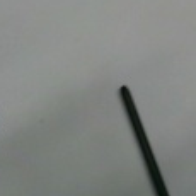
So how far away from us is the spot at <38, 176> in this picture in centimetres? Format: JSON
Answer: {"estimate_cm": 21.7}
The brush @ <157, 178> is how far from the spot at <106, 80> in centimetres? Format: JSON
Answer: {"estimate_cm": 7.1}
Which is the far one, the spot at <50, 67> or the brush @ <157, 178>? Format: JSON
Answer: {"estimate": "spot at <50, 67>"}
what depth is the spot at <106, 80> at
Give it in centimetres. Format: JSON
Answer: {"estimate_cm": 24.4}
In this image, is the spot at <60, 99> over 39cm away from the camera? Format: JSON
Answer: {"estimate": false}
camera to the spot at <108, 166> longer than camera to the spot at <130, 0>? Format: JSON
Answer: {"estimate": false}
Looking at this photo, what's the depth of the spot at <159, 21> in centimetres? Format: JSON
Answer: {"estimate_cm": 26.6}
distance the spot at <38, 176> and the spot at <60, 99>
Give it in centimetres. Format: JSON
Answer: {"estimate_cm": 4.9}
